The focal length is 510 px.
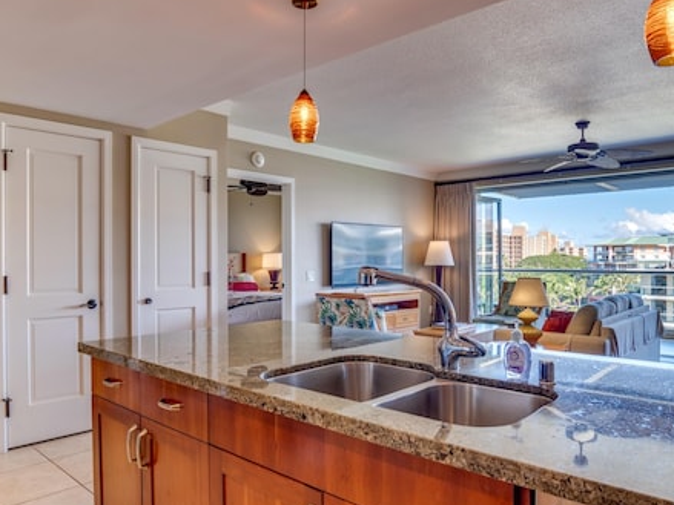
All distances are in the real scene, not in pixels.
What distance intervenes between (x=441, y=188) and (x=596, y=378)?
653 cm

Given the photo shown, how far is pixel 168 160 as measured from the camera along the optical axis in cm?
397

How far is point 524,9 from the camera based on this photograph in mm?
2690

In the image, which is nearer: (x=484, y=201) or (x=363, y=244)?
(x=363, y=244)

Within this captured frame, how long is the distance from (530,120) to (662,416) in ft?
14.0

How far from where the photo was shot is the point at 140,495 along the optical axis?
171cm

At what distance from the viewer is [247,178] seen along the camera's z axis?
17.4 ft

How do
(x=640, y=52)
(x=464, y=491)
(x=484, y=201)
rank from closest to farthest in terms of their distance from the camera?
(x=464, y=491)
(x=640, y=52)
(x=484, y=201)

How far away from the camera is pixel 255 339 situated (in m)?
2.08

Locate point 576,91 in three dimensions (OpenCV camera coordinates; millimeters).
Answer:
(1870, -1256, 3951)

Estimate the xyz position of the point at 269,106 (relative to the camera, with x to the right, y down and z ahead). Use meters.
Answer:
(-0.58, -1.26, 4.43)

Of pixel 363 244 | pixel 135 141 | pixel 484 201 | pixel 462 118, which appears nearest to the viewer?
pixel 135 141

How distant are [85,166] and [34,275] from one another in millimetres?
821

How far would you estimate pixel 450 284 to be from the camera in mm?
7428

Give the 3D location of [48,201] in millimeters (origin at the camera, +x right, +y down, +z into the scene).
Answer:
(-1933, -338, 3430)

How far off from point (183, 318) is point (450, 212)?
4.69 m

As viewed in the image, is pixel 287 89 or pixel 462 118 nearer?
pixel 287 89

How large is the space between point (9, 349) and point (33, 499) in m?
1.08

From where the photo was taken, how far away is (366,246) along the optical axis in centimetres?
641

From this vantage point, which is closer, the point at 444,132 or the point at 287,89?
the point at 287,89

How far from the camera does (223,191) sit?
171 inches

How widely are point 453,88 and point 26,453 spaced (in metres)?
3.90

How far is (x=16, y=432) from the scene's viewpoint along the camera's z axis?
3274 millimetres
